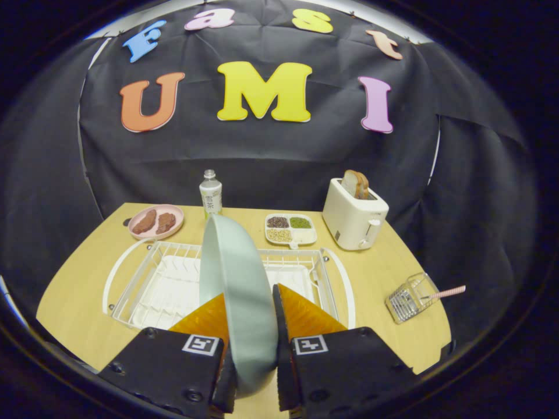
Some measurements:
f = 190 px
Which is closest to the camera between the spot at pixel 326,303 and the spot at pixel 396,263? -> the spot at pixel 326,303
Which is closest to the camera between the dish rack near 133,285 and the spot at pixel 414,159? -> the dish rack near 133,285
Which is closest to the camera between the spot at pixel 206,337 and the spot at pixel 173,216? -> the spot at pixel 206,337
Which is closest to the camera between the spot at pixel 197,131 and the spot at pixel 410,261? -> the spot at pixel 410,261
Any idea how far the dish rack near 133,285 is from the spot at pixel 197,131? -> approximately 62.5 cm
